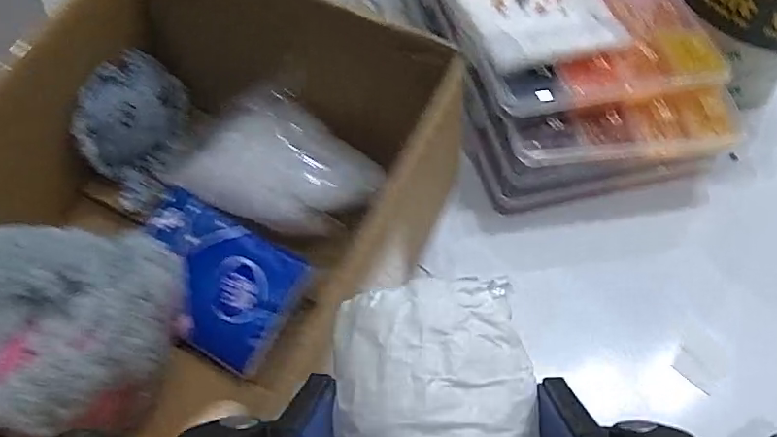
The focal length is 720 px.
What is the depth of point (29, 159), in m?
0.262
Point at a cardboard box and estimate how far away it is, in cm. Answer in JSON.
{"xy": [223, 26], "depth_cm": 29.8}
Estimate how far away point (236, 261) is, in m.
0.277
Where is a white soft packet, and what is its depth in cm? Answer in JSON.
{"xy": [434, 377], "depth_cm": 13.7}
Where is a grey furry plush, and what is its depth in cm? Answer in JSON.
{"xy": [46, 328], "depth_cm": 20.7}
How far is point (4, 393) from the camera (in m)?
0.192
